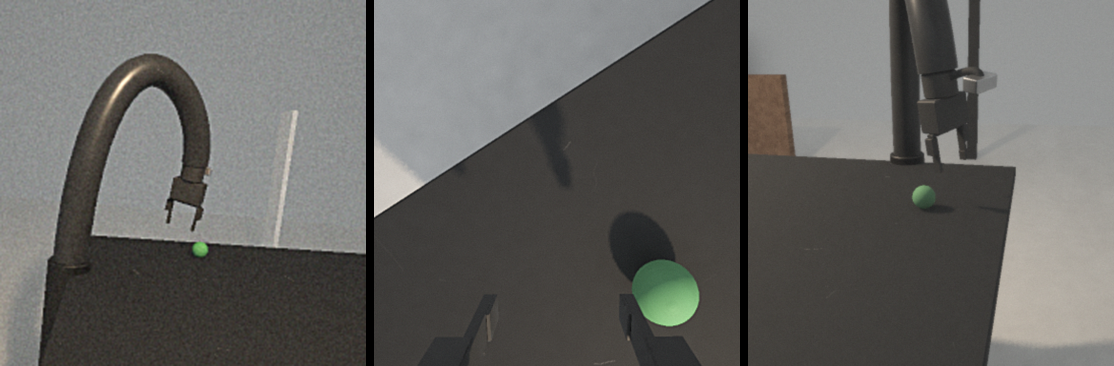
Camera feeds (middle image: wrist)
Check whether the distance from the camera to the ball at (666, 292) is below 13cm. No.
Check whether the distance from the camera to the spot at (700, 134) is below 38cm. Yes.
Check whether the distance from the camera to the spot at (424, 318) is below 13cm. No.
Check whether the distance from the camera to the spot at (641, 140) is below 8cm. No.
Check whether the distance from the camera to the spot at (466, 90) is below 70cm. No.
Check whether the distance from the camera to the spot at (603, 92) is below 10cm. No.
